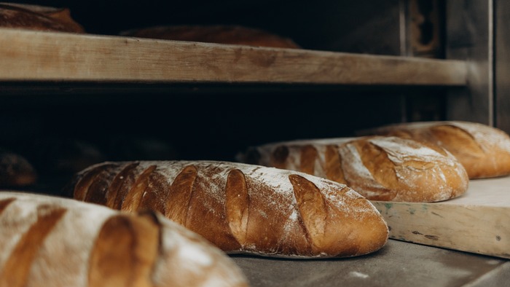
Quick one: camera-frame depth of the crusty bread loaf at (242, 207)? 64.1 cm
